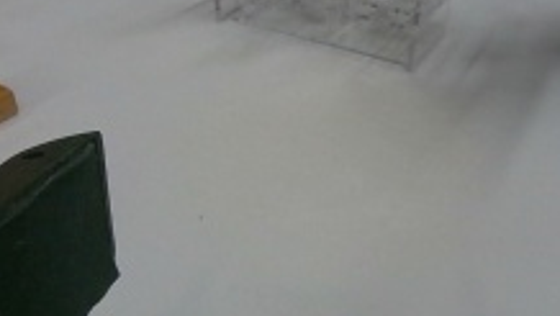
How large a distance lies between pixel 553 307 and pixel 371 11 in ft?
0.726

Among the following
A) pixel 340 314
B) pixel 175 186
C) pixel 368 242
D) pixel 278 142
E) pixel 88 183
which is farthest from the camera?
pixel 278 142

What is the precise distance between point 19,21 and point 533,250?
14.40 inches

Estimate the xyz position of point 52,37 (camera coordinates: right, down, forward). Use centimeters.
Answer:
(-15.2, -8.2, 38.6)

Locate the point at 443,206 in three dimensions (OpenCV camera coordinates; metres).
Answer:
(0.075, 0.022, 0.250)

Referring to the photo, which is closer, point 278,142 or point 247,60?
point 278,142

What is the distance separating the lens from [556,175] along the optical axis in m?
0.270

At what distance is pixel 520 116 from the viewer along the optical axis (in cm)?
31.5

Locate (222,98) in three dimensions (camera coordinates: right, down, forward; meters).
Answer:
(-0.032, -0.034, 0.324)

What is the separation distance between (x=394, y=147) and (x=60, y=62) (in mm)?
213

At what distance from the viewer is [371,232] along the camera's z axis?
0.237 m

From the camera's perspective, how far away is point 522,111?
318mm

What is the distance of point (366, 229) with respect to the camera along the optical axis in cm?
23.8

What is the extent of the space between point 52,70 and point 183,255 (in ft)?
0.598

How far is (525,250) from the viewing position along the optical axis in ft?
0.750

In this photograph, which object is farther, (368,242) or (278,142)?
(278,142)

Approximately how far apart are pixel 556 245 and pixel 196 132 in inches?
7.15

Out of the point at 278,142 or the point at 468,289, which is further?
the point at 278,142

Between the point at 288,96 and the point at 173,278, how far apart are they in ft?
0.477

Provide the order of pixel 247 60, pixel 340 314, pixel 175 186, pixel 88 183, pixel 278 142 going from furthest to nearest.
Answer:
1. pixel 247 60
2. pixel 278 142
3. pixel 175 186
4. pixel 340 314
5. pixel 88 183

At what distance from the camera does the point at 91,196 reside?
8.1cm

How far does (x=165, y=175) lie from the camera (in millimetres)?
266

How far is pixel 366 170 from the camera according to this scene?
27.1 centimetres
